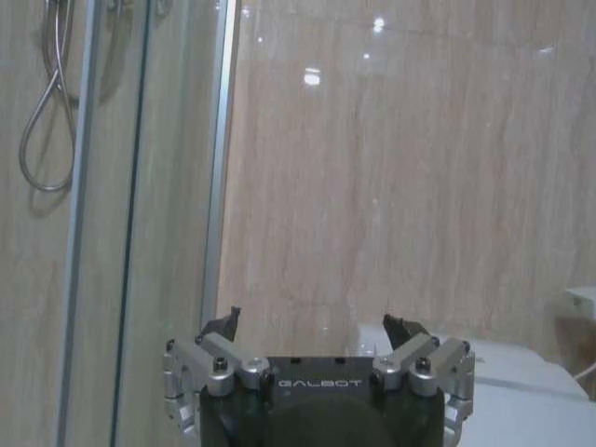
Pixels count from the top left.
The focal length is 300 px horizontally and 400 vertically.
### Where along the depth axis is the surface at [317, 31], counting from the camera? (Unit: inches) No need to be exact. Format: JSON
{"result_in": 34}

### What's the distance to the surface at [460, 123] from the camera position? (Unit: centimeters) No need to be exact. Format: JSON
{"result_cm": 83}

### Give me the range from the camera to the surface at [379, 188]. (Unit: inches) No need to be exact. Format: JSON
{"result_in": 33}

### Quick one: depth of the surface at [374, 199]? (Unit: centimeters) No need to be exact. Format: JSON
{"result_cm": 84}

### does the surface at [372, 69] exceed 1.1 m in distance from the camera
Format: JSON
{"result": false}

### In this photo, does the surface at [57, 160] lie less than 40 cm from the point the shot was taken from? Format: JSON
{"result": false}

